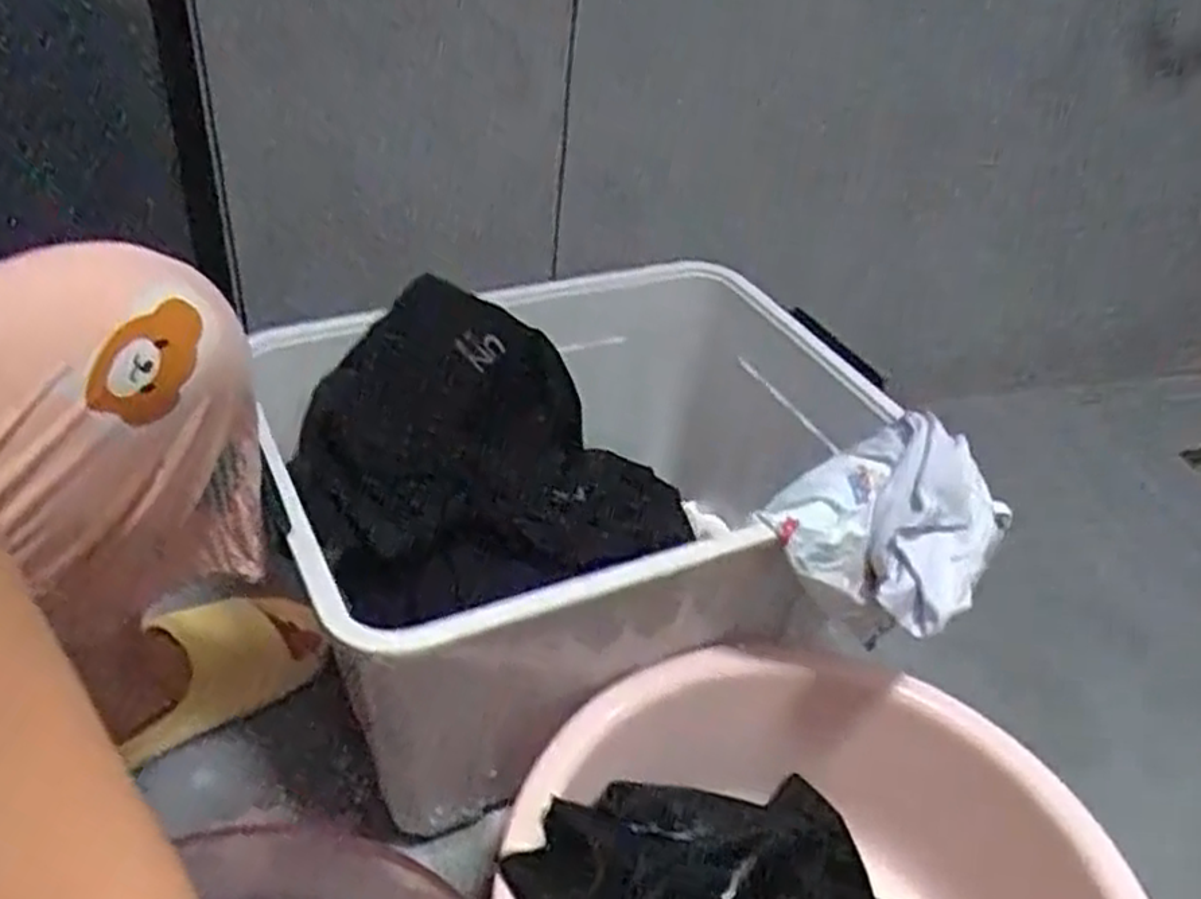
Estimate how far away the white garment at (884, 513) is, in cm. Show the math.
Endpoints: (806, 589), (980, 469)
Actual size ≈ 14.0 cm
Size in pixels = √((980 − 806)² + (589 − 469)²) = 211 px
Focal length ≈ 940 px
Distance = focal length × actual size ÷ size in pixels = 940 × 14.0 ÷ 211 = 62.4 cm
